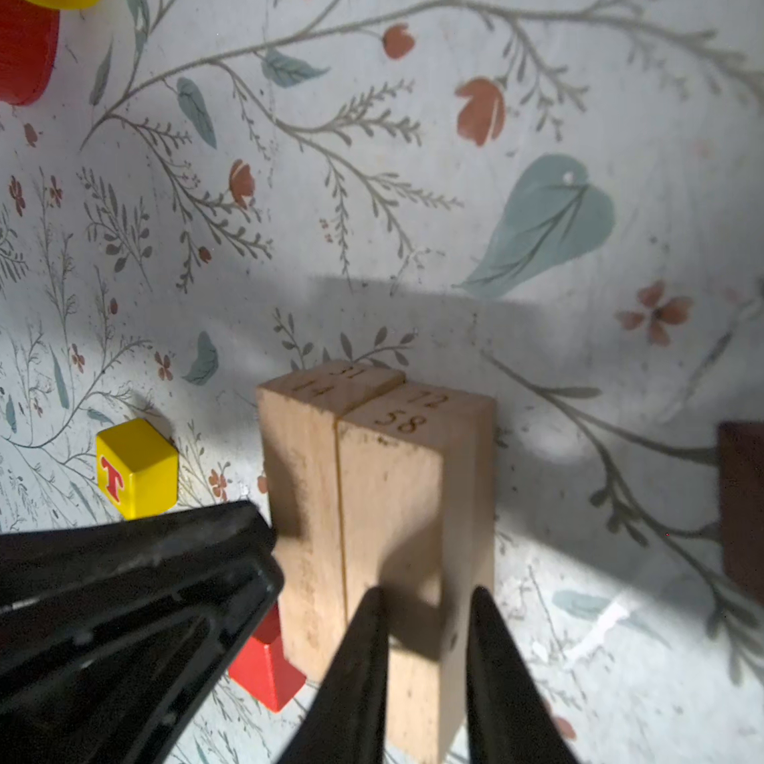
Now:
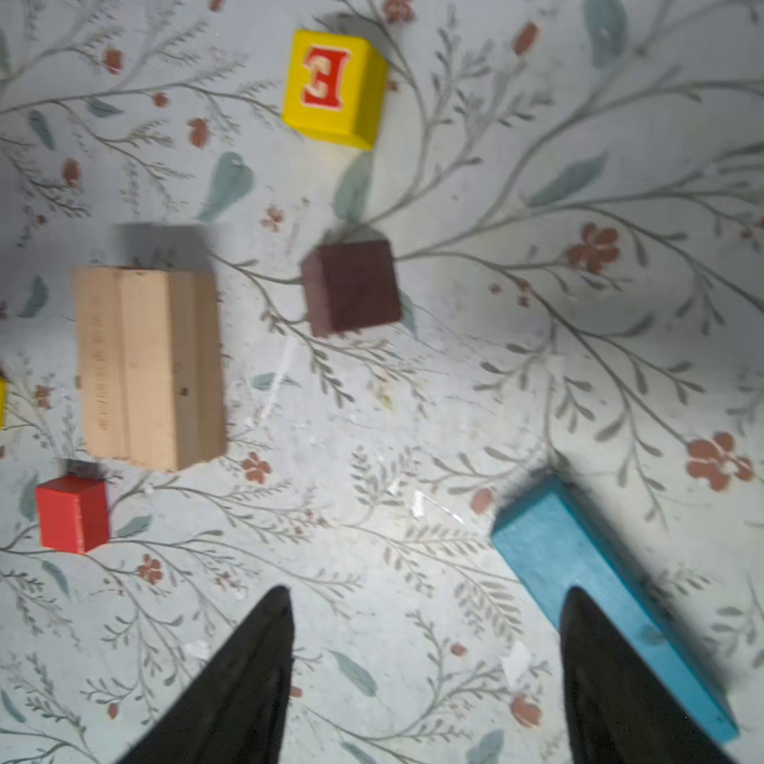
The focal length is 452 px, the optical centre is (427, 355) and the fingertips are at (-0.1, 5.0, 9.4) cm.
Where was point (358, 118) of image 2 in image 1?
out of view
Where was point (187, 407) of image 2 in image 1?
[453, 658]
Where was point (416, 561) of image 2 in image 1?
out of view
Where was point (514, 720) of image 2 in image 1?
out of view
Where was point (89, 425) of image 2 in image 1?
[292, 632]
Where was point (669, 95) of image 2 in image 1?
out of view
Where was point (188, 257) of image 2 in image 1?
[441, 355]
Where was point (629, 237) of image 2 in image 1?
out of view
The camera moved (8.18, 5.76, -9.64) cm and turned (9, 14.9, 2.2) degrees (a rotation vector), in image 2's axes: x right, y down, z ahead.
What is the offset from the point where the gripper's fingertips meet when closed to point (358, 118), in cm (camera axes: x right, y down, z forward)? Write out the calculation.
Same point in image 1: out of view, so can't triangulate
Depth by eye ≈ 15.2 cm
Right of the camera ≈ -2.3 cm
Down from the camera ≈ -7.5 cm
From the fingertips = (right, down, depth) - fingertips = (-2.3, -7.5, 15.2) - (-0.1, 5.0, 9.4) = (-2.2, -12.5, 5.8) cm
Would closing now pinch that exact spot? no
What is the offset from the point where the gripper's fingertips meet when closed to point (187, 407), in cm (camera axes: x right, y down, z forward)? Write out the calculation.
Same point in image 1: (453, 658)
Lens distortion: small
Without the rotation = (453, 658) rotated by (-9, -14.9, -2.2) degrees = (345, 782)
Disparity in y = 782 - 407 = 375 px
Pixels from centre = 782 - 355 = 427 px
Depth = (focal length * move down - pixels from centre * move ahead) / disparity = (452 * 5.76 - 427 * (-9.64)) / 375 = (2603.52 - (-4116.28)) / 375 = 6719.8 / 375 = 17.9 cm
Right of the camera ≈ -9.5 cm
Down from the camera ≈ 1.9 cm
From the fingertips = (right, down, depth) - fingertips = (-9.5, 1.9, 17.9) - (-0.1, 5.0, 9.4) = (-9.4, -3.1, 8.5) cm
Would closing now pinch that exact spot? no
